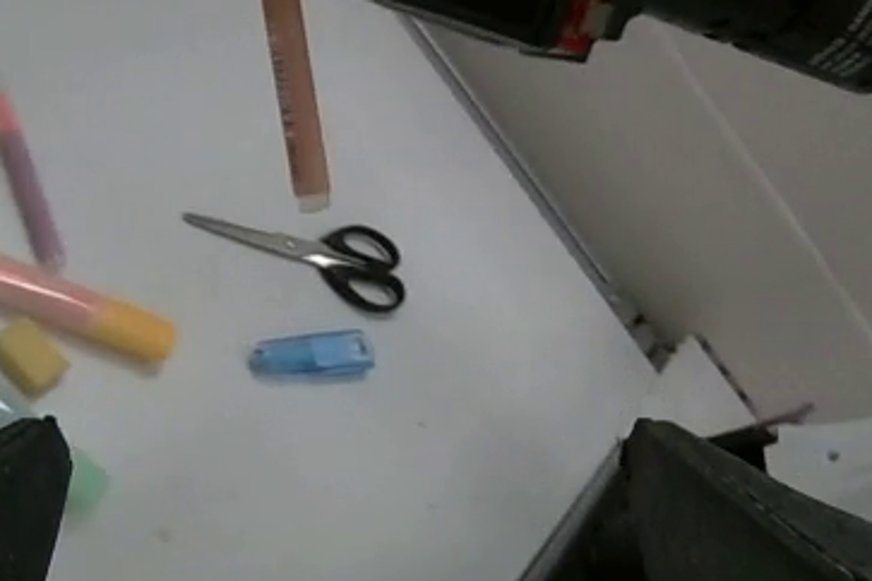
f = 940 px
I need the distance between the fingertips and the tiny yellow-orange block.
=> 0.327 m
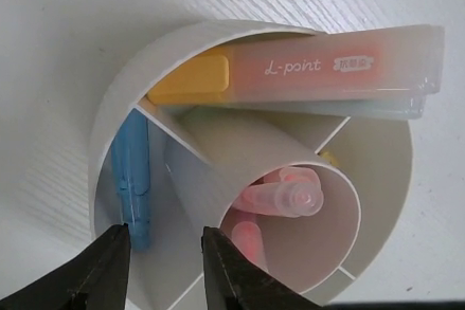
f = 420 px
I need the distance between the fingertips and the blue marker.
=> 0.059 m
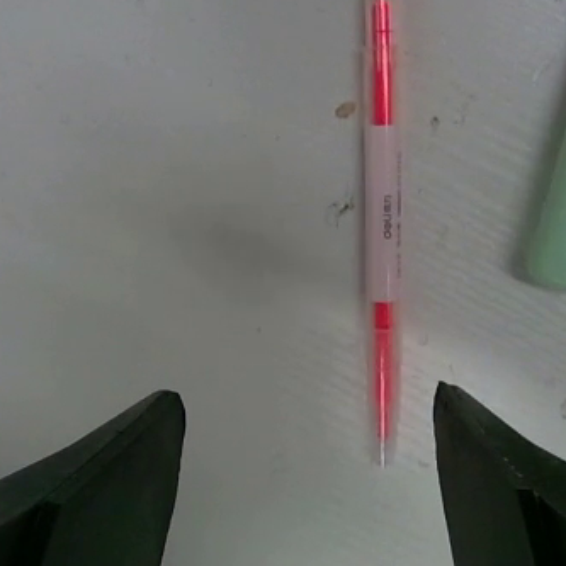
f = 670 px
I need the distance between the fingertips and the red pen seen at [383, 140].
=> 0.075 m
